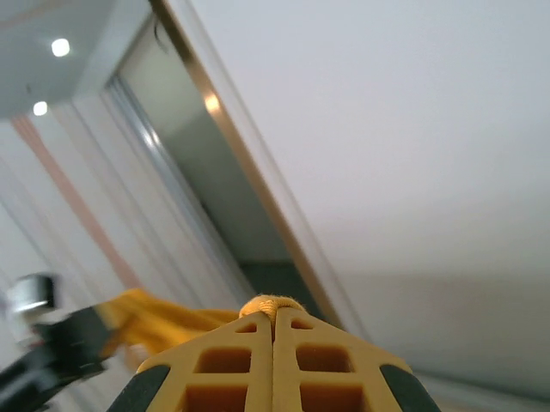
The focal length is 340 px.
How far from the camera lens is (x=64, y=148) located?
792 mm

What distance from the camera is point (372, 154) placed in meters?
0.619

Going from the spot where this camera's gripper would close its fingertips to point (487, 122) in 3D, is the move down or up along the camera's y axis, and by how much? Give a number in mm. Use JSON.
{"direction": "up", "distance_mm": 150}

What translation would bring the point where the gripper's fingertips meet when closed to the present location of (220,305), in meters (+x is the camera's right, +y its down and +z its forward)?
(-0.155, 0.266, 0.898)

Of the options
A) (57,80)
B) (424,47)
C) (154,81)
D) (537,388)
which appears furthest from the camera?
(154,81)

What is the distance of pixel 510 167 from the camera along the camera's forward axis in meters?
0.487

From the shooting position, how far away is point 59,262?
756mm

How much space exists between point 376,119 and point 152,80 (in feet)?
10.985

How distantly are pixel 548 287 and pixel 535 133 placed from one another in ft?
0.865

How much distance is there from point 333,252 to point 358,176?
0.792 ft

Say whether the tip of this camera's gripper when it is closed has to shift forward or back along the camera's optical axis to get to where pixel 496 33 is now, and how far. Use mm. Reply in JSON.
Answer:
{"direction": "forward", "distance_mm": 327}

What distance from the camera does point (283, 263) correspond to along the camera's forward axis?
142.64 inches

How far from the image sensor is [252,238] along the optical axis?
3762 mm

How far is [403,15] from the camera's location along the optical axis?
47.4 cm

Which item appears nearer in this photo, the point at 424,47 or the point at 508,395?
the point at 424,47

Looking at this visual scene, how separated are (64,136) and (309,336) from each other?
90.0 cm

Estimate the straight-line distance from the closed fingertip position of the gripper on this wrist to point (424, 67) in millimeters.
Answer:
511

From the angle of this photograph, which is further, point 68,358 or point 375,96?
point 375,96

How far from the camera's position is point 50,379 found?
32.6 centimetres

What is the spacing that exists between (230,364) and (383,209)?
0.634 meters

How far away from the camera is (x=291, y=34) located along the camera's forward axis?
600mm

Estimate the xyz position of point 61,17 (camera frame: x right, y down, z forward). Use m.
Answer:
(-1.497, -1.320, 2.374)

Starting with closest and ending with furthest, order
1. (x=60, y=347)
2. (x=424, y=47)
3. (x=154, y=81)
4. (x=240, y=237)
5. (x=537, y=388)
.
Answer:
(x=60, y=347)
(x=424, y=47)
(x=537, y=388)
(x=154, y=81)
(x=240, y=237)

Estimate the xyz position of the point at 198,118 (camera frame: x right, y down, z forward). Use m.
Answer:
(-0.729, -0.837, 3.290)

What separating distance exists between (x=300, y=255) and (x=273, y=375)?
0.852 metres

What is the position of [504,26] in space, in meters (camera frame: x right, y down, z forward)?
(0.285, -0.219, 0.413)

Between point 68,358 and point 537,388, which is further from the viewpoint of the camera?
point 537,388
